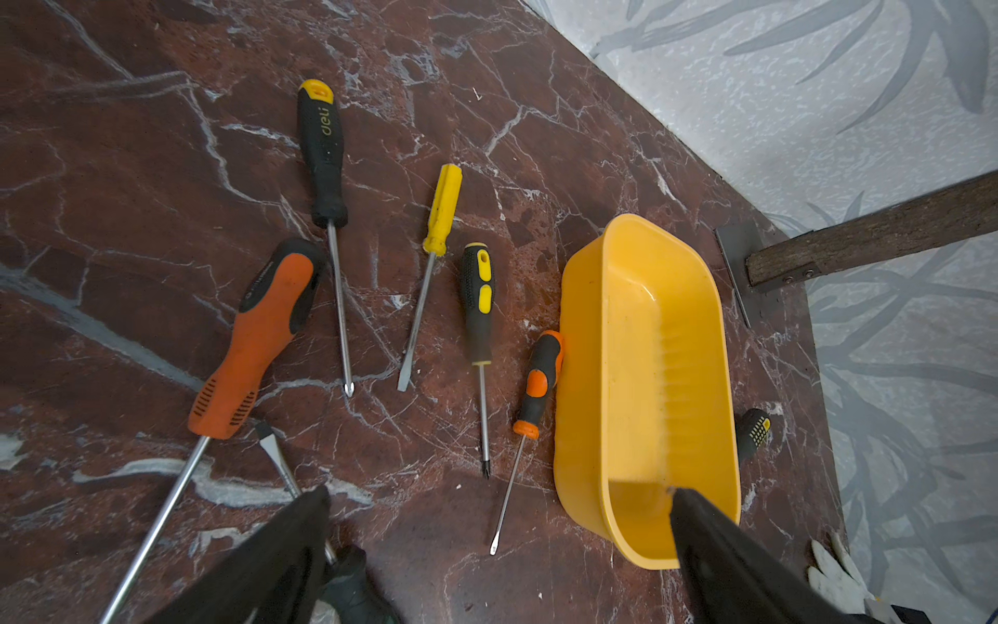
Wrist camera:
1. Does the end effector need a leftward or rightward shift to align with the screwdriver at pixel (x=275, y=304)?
Left.
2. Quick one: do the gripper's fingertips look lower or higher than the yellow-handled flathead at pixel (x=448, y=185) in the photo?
Lower.
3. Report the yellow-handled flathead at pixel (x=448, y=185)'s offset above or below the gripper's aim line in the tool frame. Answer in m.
Up: 0.048 meters.
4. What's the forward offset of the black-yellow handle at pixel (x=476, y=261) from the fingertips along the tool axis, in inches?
Approx. 7.0 inches.
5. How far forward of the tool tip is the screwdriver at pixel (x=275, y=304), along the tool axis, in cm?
Approx. 9.6 centimeters.
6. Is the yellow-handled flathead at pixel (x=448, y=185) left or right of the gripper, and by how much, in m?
Left: 0.035 meters.
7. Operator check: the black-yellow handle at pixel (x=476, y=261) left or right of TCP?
Left.
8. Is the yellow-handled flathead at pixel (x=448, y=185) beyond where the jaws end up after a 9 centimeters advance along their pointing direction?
Yep.
